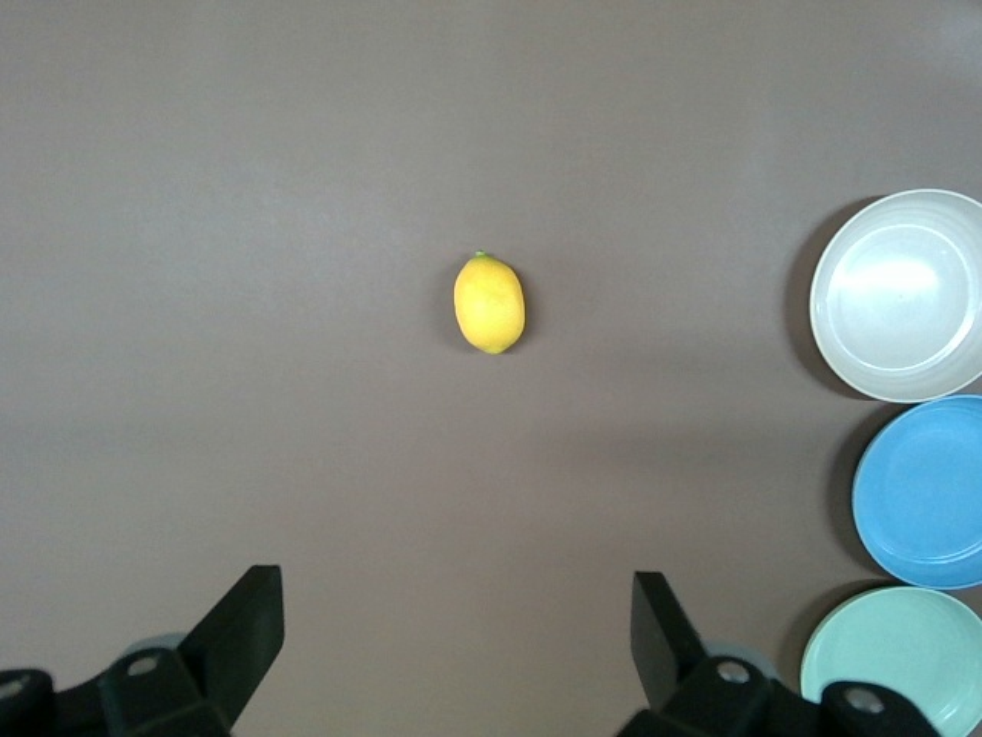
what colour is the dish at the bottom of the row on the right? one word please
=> green
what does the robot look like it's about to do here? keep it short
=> probably pick up the fruit
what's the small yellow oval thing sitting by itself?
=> a lemon
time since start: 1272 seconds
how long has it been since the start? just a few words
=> 1272 seconds
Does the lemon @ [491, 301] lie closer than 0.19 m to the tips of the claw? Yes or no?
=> No
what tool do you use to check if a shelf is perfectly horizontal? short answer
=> a spirit level
